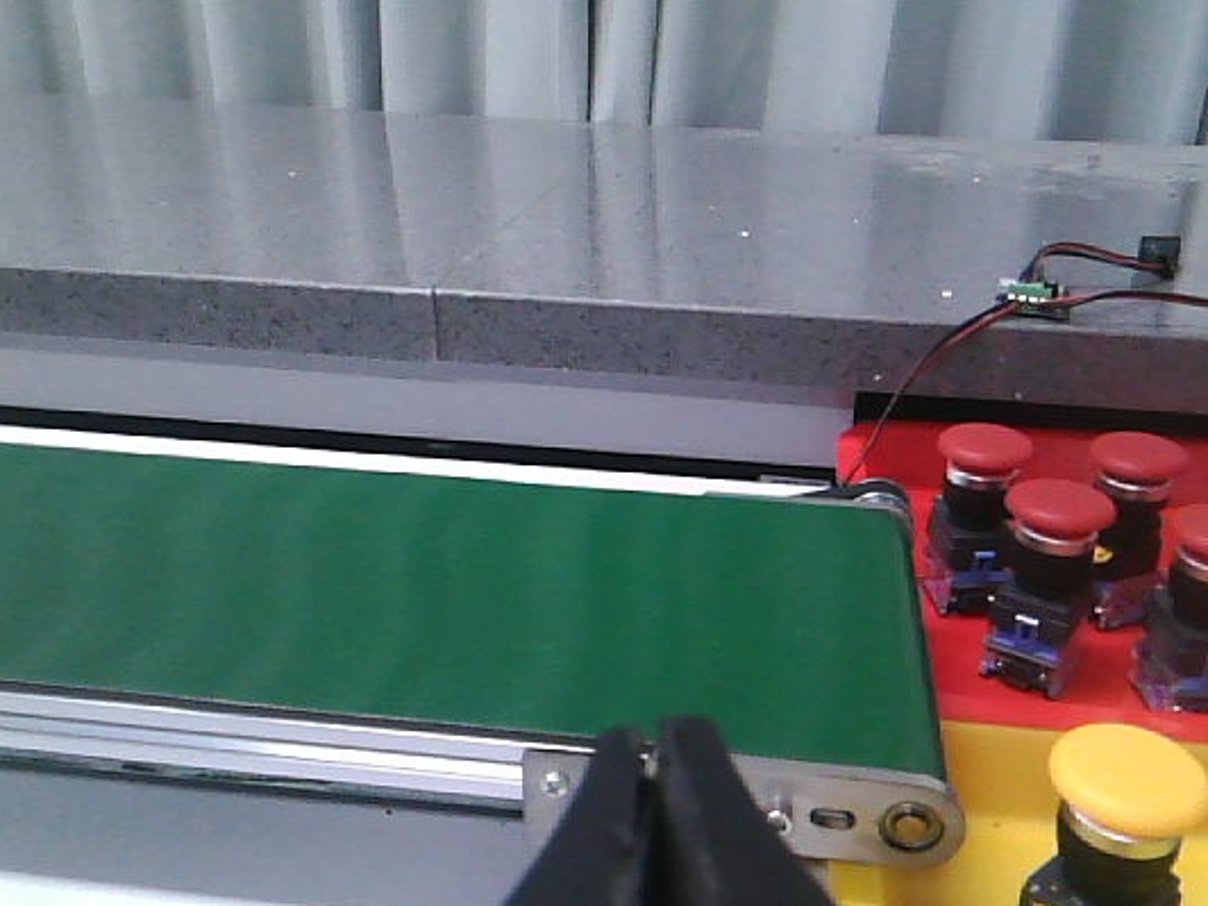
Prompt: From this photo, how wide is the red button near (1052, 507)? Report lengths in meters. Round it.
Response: 0.04 m

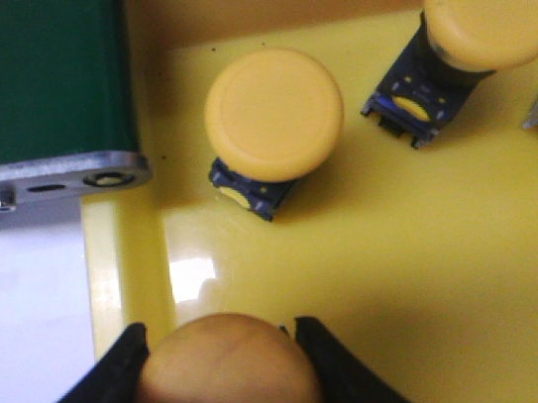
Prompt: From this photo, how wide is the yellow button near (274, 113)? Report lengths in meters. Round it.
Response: 0.04 m

